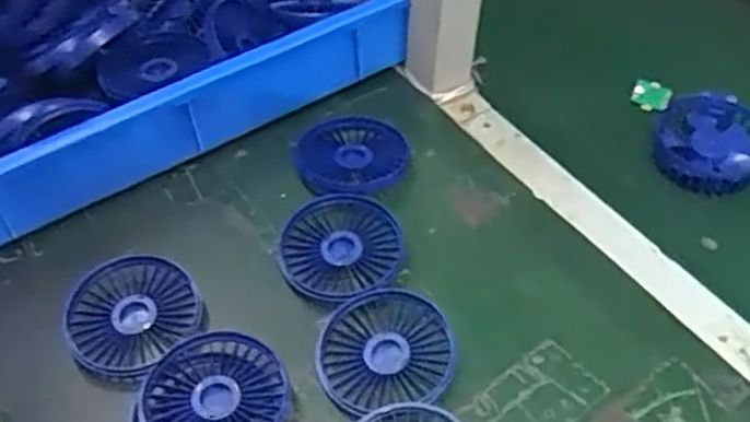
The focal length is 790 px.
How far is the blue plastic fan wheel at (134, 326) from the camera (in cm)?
53.3
